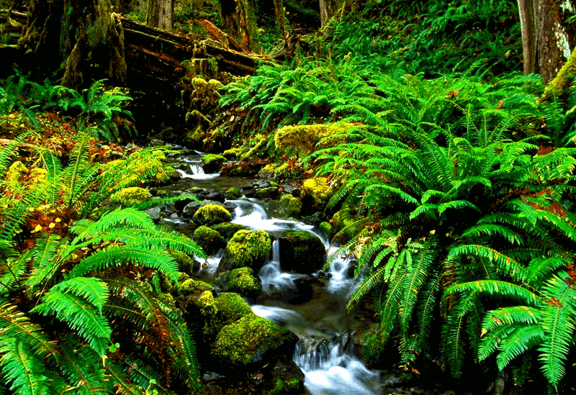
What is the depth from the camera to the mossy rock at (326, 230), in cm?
521.5
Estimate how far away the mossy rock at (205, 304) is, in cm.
359.2
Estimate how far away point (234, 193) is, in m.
6.562
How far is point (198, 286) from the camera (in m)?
3.904
